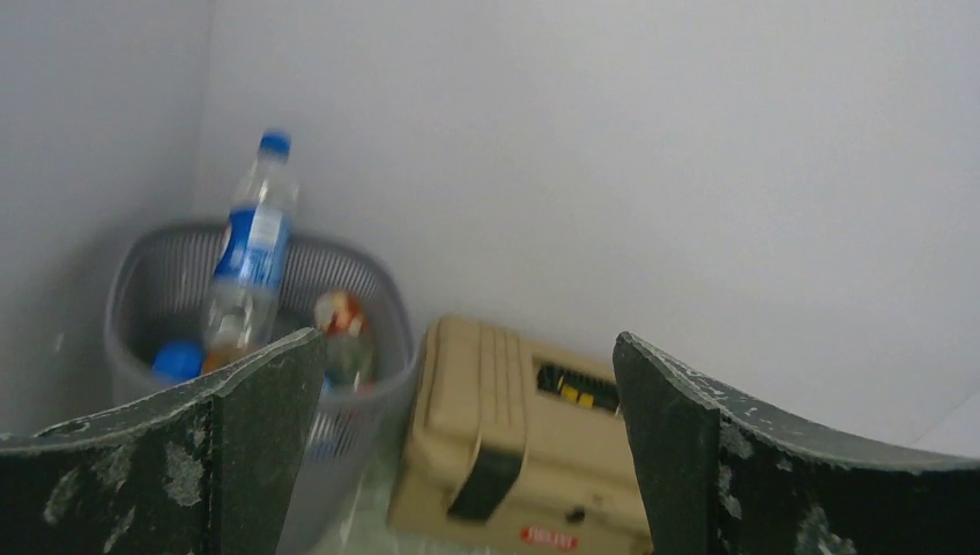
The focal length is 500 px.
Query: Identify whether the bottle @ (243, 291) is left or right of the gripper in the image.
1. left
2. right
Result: 1. left
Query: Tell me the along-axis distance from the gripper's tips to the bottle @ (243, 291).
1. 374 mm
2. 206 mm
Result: 2. 206 mm
